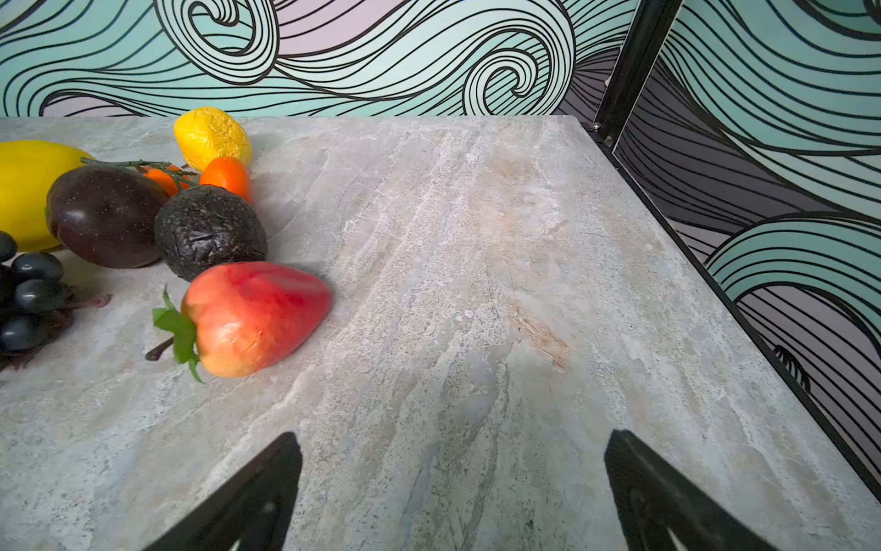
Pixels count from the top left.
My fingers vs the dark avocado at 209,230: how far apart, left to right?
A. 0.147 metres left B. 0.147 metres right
A
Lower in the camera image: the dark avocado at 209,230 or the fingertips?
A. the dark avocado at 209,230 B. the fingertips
B
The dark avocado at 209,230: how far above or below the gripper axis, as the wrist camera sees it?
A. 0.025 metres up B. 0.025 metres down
A
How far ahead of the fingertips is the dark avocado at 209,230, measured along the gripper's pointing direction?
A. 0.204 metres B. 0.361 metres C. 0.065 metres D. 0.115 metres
D
